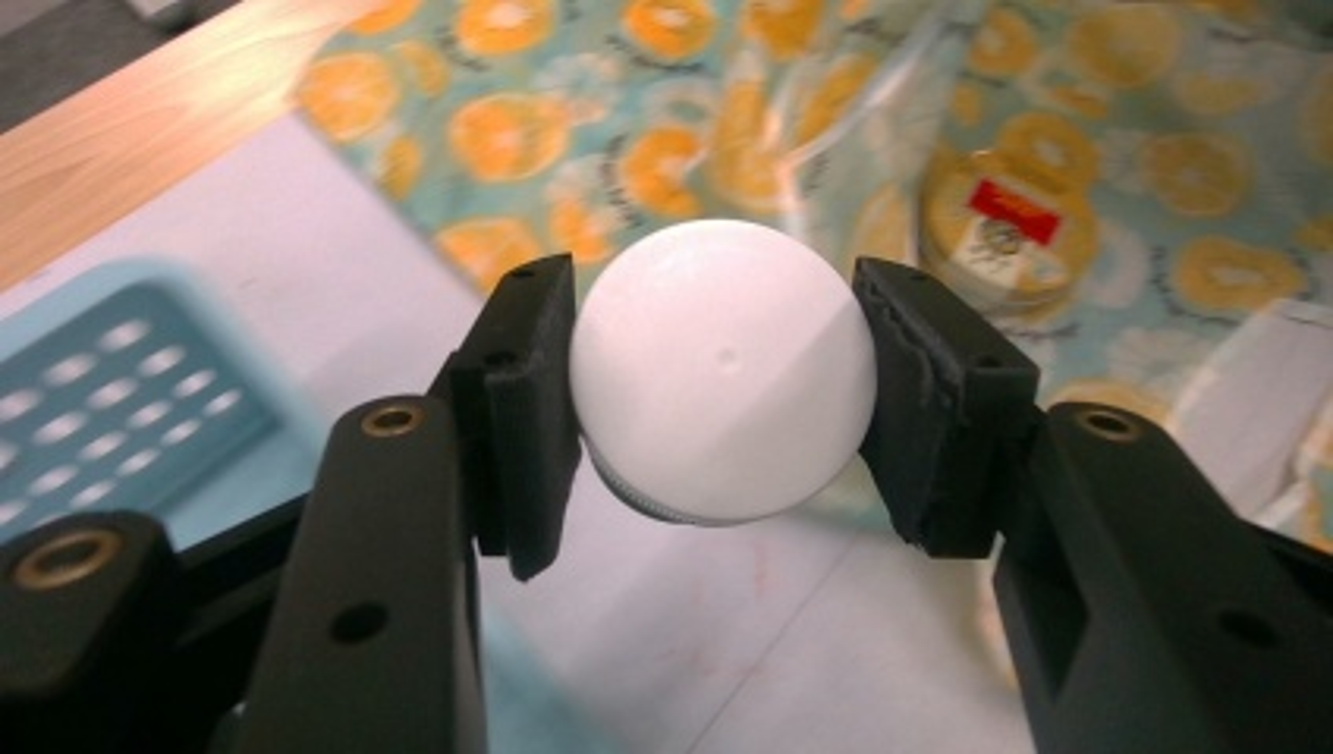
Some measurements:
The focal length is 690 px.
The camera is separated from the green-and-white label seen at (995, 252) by 26.8cm.
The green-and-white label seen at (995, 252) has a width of 3.8cm.
